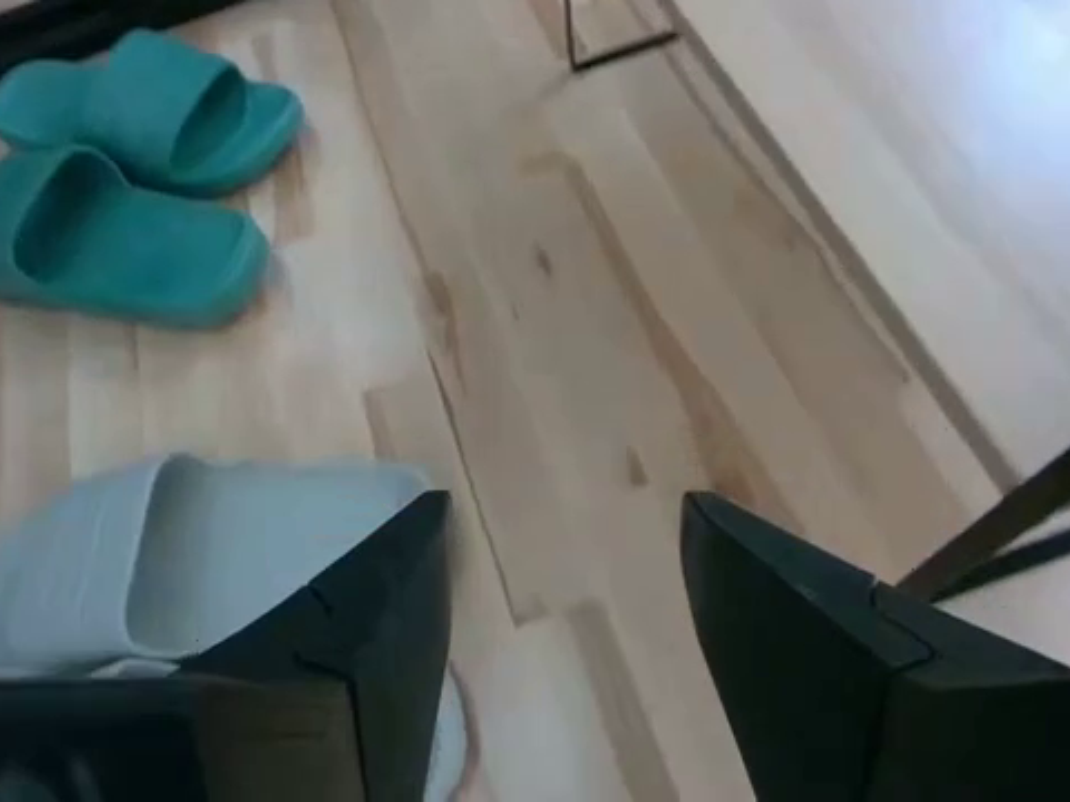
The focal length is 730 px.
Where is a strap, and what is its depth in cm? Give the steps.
Pixel: (154, 81)
Edge pixels: (114, 154), (193, 49)
Size in the image = sqrt((193 - 114)**2 + (154 - 49)**2) = 131 px
Physical size ~ 9.3 cm
Distance = focal length * physical size / size in the image = 730 * 9.3 / 131 = 51.8 cm
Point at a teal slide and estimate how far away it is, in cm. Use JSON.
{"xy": [195, 125], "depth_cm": 49.8}
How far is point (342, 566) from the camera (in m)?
0.076
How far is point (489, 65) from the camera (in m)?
0.536
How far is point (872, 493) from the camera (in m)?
0.351
